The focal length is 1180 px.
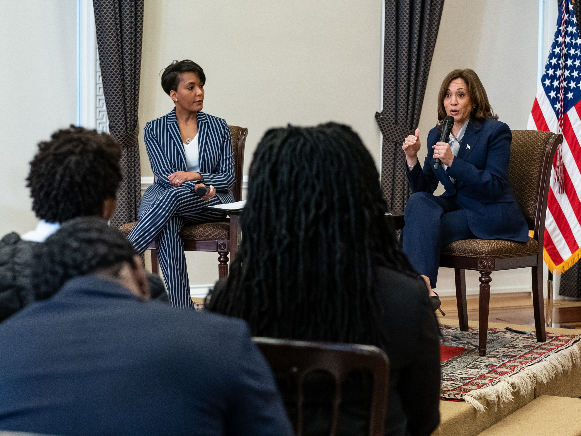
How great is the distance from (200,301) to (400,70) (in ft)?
7.85

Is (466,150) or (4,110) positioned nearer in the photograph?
(466,150)

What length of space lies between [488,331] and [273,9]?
293 centimetres

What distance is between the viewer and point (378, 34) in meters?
8.66

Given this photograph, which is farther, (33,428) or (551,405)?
(551,405)

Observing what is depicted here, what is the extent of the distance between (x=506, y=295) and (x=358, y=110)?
2156 mm

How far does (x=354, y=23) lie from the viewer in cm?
853

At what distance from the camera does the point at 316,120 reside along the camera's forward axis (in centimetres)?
842

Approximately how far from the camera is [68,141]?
2.79 meters

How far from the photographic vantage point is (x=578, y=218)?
8.20m

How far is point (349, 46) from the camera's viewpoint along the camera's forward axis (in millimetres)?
8527

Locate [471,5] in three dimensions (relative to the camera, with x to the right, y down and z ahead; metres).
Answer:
(1.41, -1.65, 9.19)

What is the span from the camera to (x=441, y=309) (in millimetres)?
7895

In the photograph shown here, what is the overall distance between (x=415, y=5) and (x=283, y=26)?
0.98 m

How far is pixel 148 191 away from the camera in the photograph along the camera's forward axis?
6010 mm

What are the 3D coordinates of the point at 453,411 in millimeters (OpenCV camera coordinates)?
(538, 637, 3875)

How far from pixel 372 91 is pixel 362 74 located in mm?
153

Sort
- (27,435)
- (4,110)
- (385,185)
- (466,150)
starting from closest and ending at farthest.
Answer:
(27,435) → (466,150) → (4,110) → (385,185)

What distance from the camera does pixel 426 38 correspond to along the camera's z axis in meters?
8.46

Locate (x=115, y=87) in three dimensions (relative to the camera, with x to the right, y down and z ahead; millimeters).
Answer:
(-1053, -783, 7074)

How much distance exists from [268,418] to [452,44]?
8011 mm

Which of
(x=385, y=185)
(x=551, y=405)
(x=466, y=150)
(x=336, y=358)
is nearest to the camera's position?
(x=336, y=358)

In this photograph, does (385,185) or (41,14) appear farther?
(385,185)
